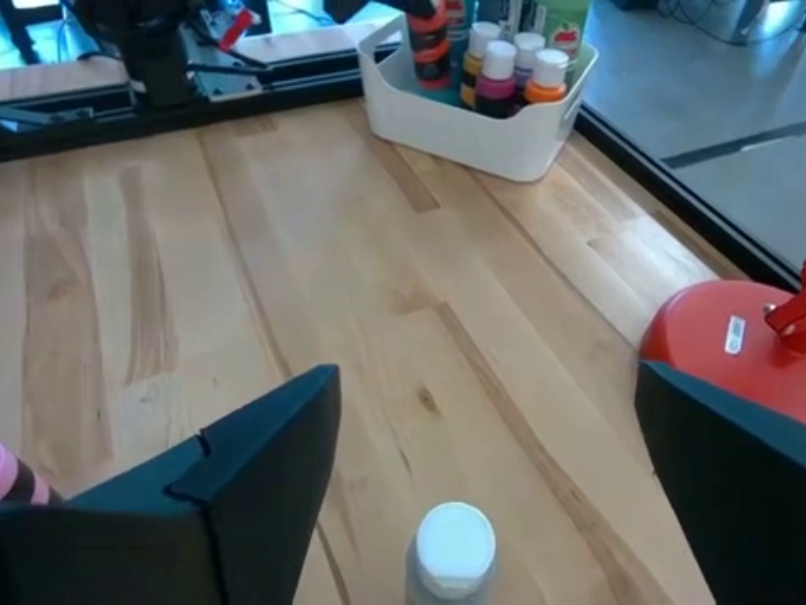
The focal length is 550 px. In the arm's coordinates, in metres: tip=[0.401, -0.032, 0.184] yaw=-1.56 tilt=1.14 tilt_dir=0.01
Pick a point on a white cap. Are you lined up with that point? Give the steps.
White cap: at (455, 535)
Where the gripper would land if lowered straight down: (481, 560)
Gap right in the picture ≈ -0.008 m
Gap up in the picture ≈ 0.008 m
Picture right, in the arm's axes = (cos(yaw), sin(yaw)) = (cos(-1.56), sin(-1.56)) = (0.011, -1.000)
Picture up, in the arm's axes = (-sin(yaw), cos(yaw)) = (1.000, 0.011)
Move = gap right * picture right + gap up * picture up = -0.008 * (0.011, -1.000) + 0.008 * (1.000, 0.011) = (0.008, 0.008) m
New position = tip + move = (0.401, -0.032) + (0.008, 0.008) = (0.409, -0.024) m
Length of the move = sqrt(0.008^2 + 0.008^2) = 0.011 m
Lined up (within 0.02 m)? 0.011 < 0.02, so yes
